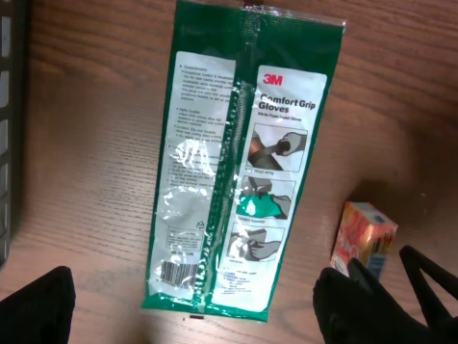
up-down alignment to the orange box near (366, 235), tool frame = down 9.0 cm
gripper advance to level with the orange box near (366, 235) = 14.2 cm
